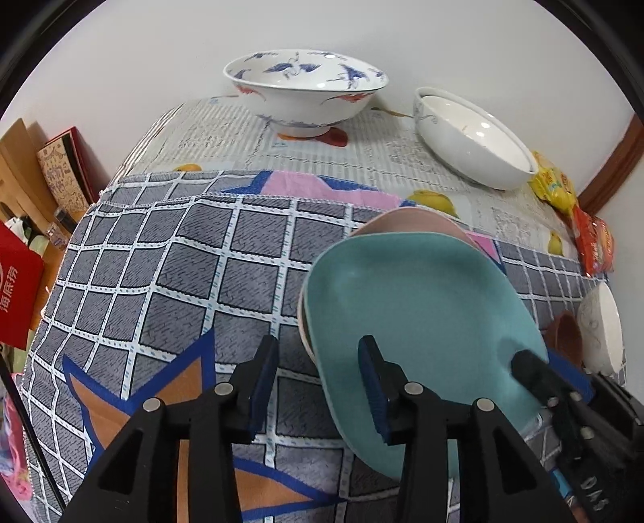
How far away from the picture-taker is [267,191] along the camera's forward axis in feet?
0.614

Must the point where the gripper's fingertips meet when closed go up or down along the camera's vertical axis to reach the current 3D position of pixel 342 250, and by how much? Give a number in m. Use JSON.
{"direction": "up", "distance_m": 0.052}

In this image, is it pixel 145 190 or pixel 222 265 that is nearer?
pixel 222 265

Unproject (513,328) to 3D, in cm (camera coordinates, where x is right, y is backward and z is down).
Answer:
(13.1, -12.6, 3.2)

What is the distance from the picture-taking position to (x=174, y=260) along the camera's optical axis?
0.480 feet

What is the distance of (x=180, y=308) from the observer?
0.136 metres

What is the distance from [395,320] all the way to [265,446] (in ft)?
0.344

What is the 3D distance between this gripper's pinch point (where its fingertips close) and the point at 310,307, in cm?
2.3

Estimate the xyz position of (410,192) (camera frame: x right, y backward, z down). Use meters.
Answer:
(0.092, -0.225, -0.087)

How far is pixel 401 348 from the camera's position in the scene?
137 mm

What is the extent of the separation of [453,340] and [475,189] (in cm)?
21.7

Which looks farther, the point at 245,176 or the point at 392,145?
the point at 392,145

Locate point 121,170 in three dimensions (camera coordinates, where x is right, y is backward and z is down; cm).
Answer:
(-24.1, -20.9, -13.5)

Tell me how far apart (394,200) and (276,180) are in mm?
103

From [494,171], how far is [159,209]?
338 millimetres

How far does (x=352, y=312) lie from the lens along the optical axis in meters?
0.140

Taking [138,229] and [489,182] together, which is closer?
[138,229]

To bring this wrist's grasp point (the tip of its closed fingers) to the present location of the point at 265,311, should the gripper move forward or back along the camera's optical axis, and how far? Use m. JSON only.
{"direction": "forward", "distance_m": 0.026}

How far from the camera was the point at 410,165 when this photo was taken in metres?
0.250

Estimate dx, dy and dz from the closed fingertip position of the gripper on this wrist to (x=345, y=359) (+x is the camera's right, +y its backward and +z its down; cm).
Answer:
(1.5, 0.7, 0.6)

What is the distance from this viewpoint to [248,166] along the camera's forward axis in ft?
0.701

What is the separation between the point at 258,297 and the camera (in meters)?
0.159

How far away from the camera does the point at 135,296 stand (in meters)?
0.133

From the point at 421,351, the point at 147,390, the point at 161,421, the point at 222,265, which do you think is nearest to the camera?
the point at 161,421

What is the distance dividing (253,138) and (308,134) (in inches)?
2.47

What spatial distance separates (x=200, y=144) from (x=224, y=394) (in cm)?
27.3

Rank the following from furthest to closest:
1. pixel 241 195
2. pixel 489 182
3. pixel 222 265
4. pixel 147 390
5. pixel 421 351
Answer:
pixel 489 182
pixel 241 195
pixel 222 265
pixel 421 351
pixel 147 390
